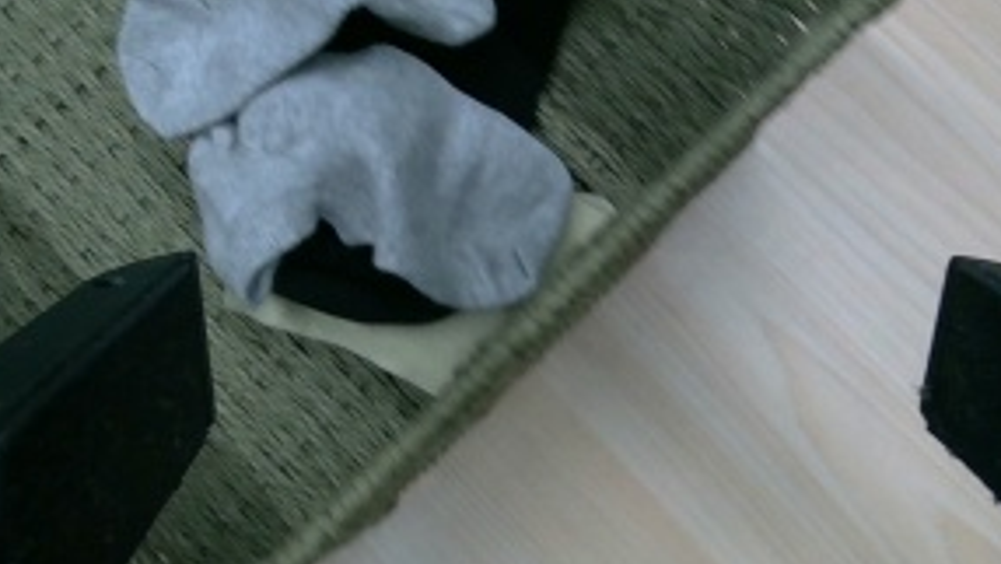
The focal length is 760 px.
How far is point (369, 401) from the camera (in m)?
0.26
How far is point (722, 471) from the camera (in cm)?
25.7
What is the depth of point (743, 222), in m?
0.27
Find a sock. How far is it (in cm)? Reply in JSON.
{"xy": [358, 148], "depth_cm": 20.7}
